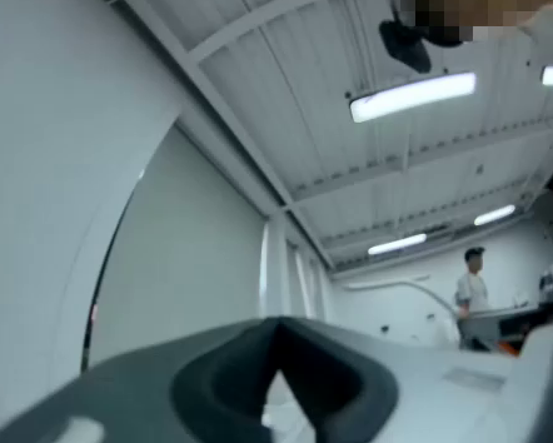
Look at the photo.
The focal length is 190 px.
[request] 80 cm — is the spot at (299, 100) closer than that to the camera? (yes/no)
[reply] No.
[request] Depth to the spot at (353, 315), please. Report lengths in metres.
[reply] 4.007 m.
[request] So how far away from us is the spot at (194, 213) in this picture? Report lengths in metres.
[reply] 1.207 m.
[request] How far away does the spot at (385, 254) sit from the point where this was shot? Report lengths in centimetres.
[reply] 403.9 cm.
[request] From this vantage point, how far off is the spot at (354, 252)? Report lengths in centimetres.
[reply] 410.3 cm.
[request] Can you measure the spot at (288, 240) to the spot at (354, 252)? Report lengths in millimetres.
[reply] 2055 mm.
